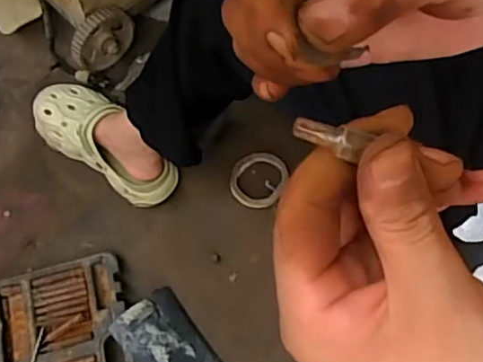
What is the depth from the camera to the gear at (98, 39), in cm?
101.9
